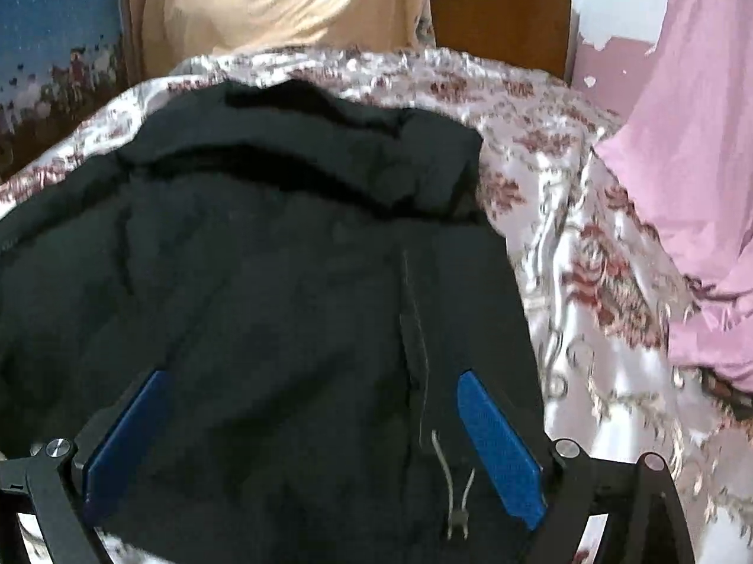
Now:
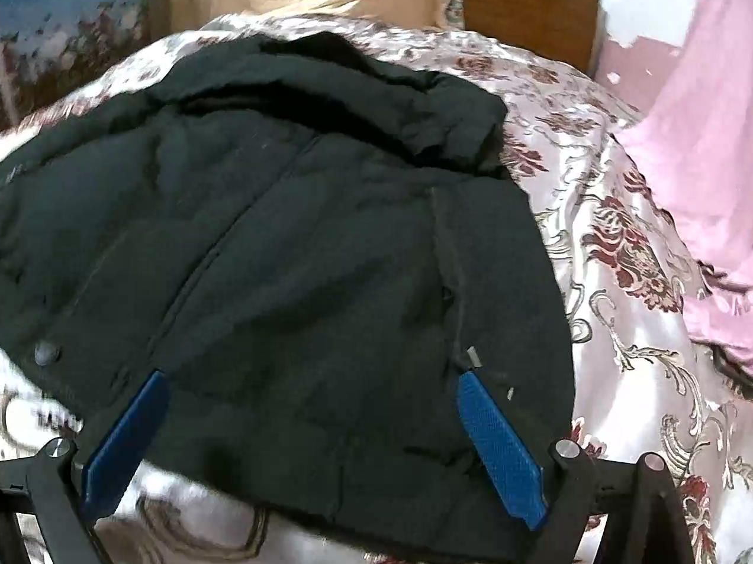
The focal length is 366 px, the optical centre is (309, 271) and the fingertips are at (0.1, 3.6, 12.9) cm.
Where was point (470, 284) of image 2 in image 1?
[442, 353]
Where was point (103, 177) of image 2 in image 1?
[77, 267]
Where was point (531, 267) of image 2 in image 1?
[507, 320]
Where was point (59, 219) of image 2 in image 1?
[39, 312]
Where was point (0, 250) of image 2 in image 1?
out of view
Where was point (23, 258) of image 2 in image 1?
[10, 357]
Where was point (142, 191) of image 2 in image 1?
[115, 281]
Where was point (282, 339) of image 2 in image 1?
[257, 439]
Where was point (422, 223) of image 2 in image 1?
[394, 289]
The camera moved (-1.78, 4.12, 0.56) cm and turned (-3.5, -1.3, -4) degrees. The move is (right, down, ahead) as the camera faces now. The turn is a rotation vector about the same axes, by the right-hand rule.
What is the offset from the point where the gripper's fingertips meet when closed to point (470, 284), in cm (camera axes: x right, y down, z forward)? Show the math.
Same point in image 1: (442, 353)
Lens distortion: too large to triangulate
Estimated depth ≈ 19.0 cm
Right of the camera ≈ 9.0 cm
Down from the camera ≈ 0.8 cm
From the fingertips = (right, down, depth) − fingertips = (9.0, 0.8, 19.0) − (0.1, 3.6, 12.9) = (8.9, -2.8, 6.1) cm
Would the fingertips close on that exact spot? no
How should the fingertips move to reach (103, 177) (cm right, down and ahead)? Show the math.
Same point in image 1: (77, 267)
Lens distortion: too large to triangulate
Estimated depth ≈ 23.8 cm
Right of the camera ≈ -15.5 cm
Down from the camera ≈ -7.1 cm
From the fingertips = (right, down, depth) − fingertips = (-15.5, -7.1, 23.8) − (0.1, 3.6, 12.9) = (-15.6, -10.7, 10.9) cm
Would the fingertips close on that exact spot? no
